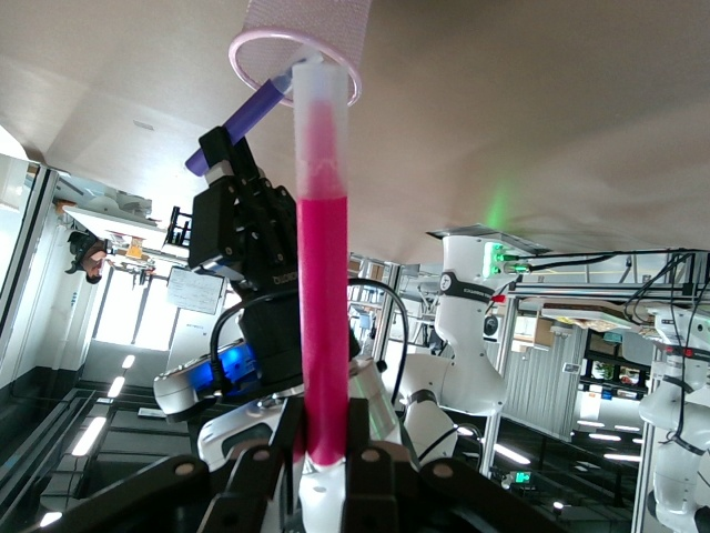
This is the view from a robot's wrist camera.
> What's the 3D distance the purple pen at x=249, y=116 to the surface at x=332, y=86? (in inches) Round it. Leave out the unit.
9
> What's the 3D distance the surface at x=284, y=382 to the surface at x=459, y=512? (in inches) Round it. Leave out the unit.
8
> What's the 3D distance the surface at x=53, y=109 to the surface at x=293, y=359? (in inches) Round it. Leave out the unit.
29
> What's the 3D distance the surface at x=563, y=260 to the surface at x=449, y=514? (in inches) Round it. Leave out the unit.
40
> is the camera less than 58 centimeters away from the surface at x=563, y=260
No
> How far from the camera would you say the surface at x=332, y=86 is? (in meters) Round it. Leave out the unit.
0.11
